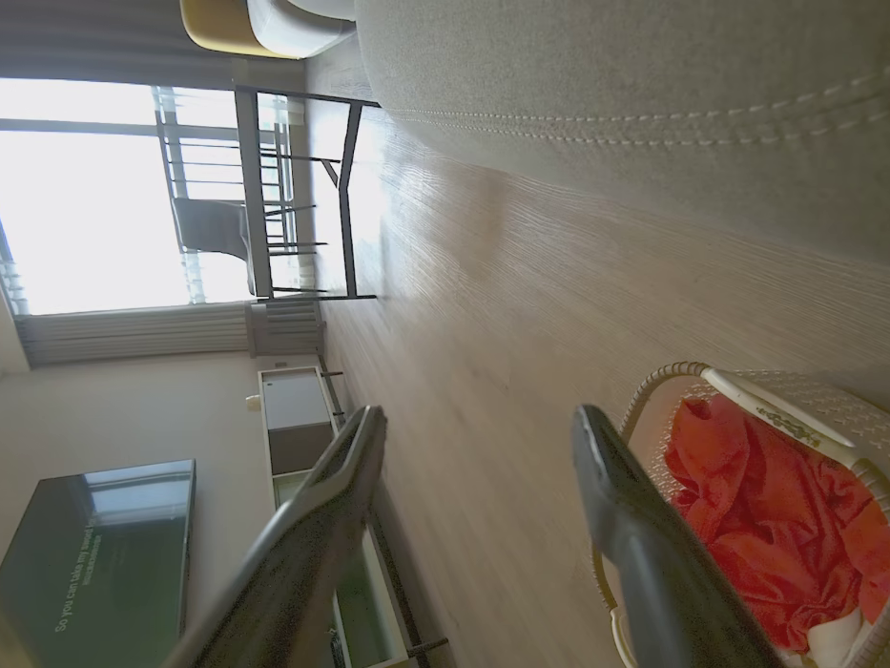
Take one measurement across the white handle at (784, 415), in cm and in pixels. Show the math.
Actual size ≈ 10.6 cm
Endpoints: (705, 370), (857, 457)
Apparent size = sqrt((857 - 705)^2 + (457 - 370)^2) = 175 px
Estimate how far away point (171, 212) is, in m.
3.668
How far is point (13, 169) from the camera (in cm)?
322.4
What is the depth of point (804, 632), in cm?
36.3
